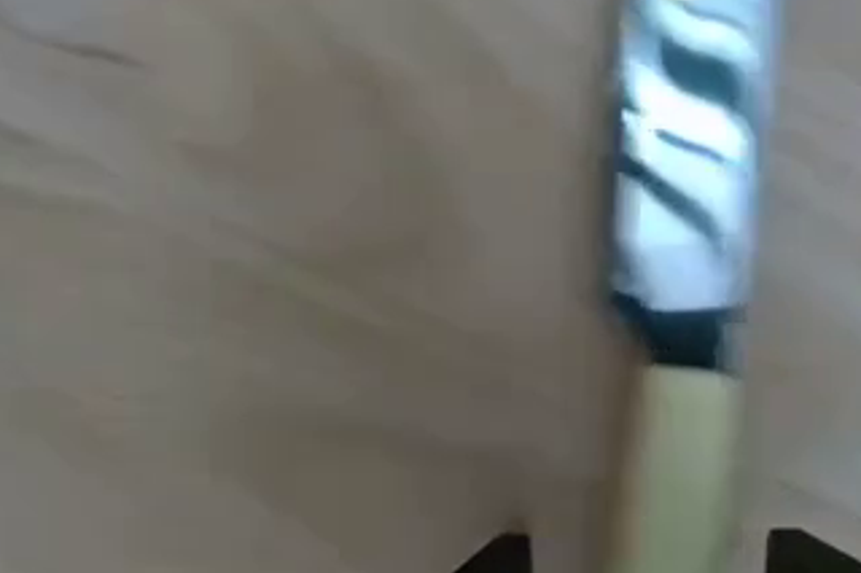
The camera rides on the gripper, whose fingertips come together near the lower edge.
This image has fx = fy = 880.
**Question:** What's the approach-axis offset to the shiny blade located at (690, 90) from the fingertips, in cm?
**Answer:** 1.6 centimetres or so.

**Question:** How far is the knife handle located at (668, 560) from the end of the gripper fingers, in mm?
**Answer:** The fingertips are 5 millimetres from the knife handle located at (668, 560).

